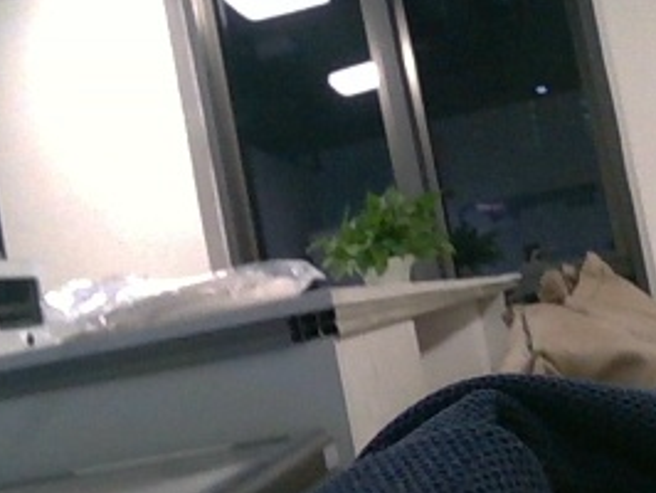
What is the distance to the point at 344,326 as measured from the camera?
93.3cm

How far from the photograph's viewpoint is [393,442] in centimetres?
9.3

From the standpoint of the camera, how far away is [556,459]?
91 mm

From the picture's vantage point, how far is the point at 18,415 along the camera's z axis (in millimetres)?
948

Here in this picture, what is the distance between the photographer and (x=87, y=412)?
3.070ft

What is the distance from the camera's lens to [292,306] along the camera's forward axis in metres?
0.904

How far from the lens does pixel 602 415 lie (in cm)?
9.1
